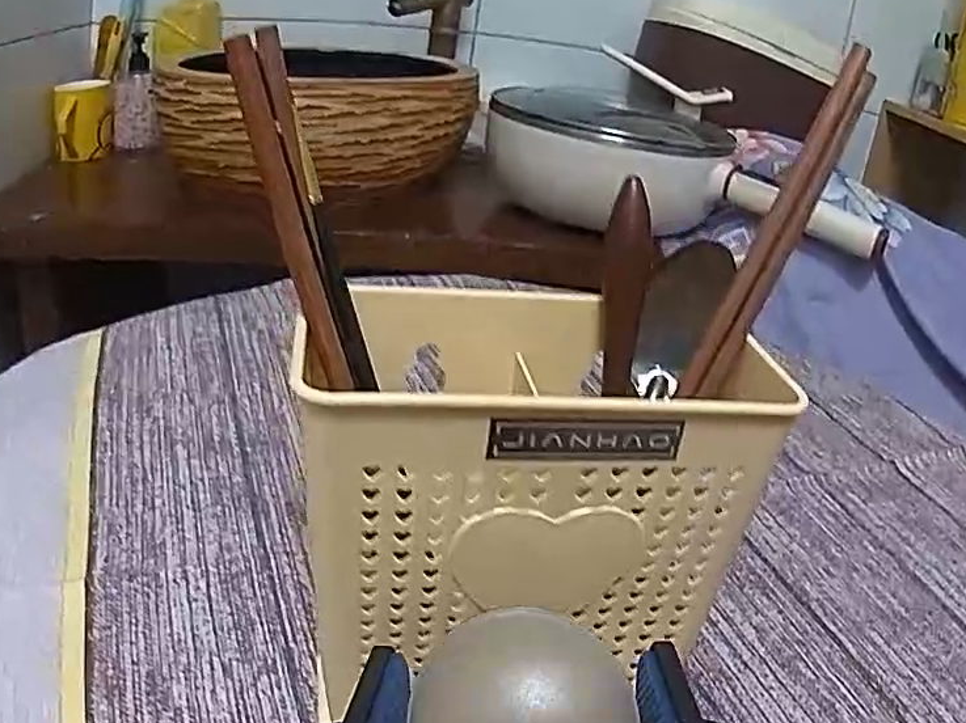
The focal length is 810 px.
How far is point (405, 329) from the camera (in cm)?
25.3
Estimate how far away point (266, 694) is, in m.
0.29
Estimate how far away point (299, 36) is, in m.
1.03
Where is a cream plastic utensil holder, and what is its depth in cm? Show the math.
Position in the image: (473, 495)
Edges: (306, 505), (774, 457)
Size in pixels = sqrt((774 - 306)**2 + (505 - 457)**2) = 470 px
True size ~ 13.2 cm
Depth = focal length * true size / size in pixels = 810 * 13.2 / 470 = 22.7 cm
